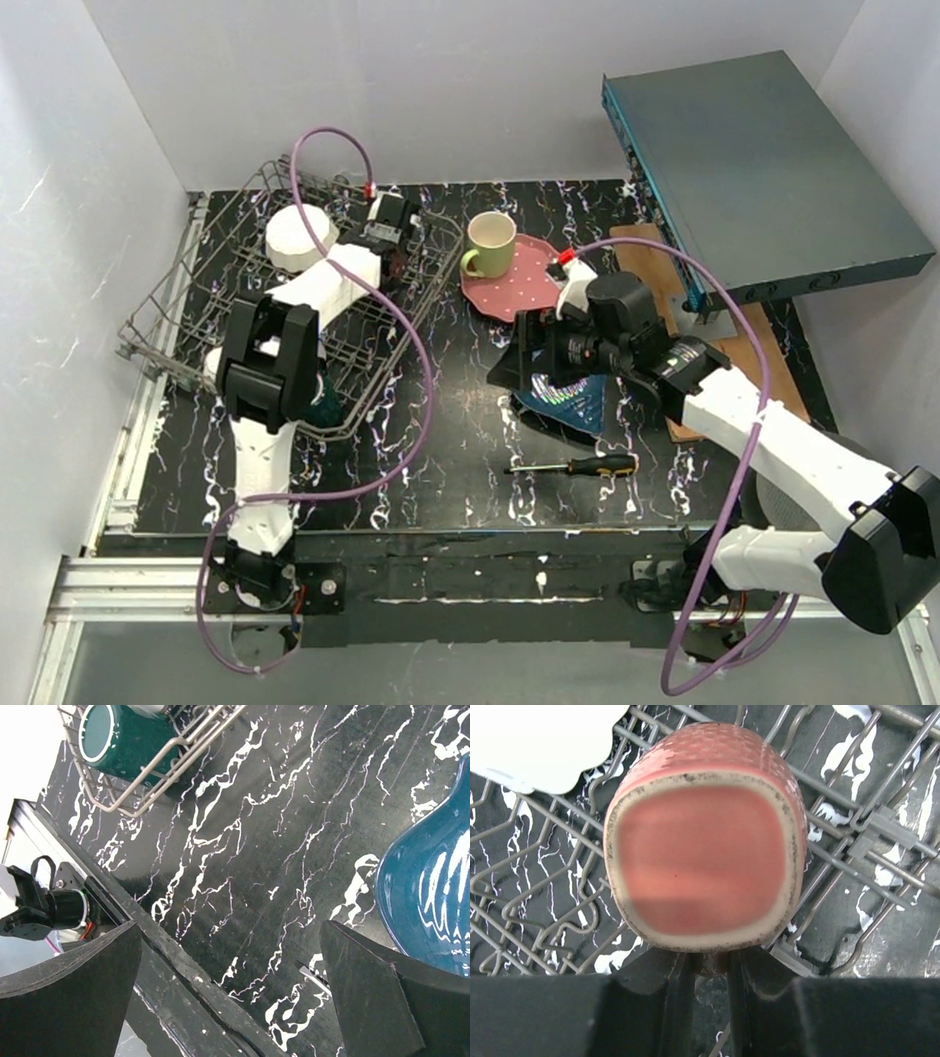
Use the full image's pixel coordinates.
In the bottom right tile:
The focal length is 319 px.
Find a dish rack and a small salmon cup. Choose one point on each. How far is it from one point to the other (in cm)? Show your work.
Dish rack: at (909, 837), depth ~ 13.9 cm
Small salmon cup: at (703, 852), depth ~ 7.5 cm
Gap across the image ~ 9.0 cm
Depth gap = 13.9 - 7.5 = 6.4 cm
Distance = sqrt(gap across the image**2 + depth gap**2) = sqrt(9.0**2 + 6.4**2) = 11.0 cm
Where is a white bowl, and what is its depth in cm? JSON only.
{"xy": [520, 742], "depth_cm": 15.4}
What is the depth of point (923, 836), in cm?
15.4
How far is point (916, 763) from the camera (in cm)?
15.0
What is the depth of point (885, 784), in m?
0.15
